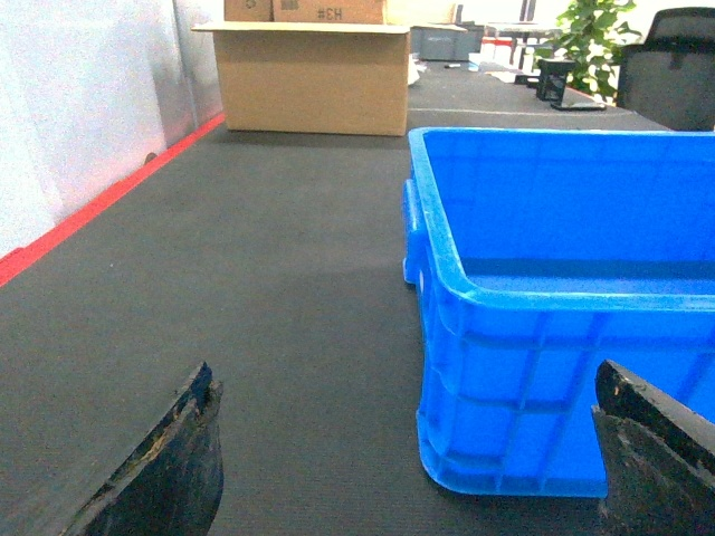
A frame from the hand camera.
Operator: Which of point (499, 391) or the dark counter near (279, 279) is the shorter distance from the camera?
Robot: Point (499, 391).
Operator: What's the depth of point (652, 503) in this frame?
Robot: Roughly 3 inches.
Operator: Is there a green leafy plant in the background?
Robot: Yes, there is a green leafy plant in the background.
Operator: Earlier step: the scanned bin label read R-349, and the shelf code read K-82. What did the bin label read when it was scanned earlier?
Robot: R-349
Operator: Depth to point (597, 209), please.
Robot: Roughly 20 inches.
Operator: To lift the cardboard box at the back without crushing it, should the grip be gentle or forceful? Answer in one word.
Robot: Gentle
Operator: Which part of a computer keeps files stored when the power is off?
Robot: The storage drive
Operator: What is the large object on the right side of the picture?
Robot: It is a blue plastic bin.
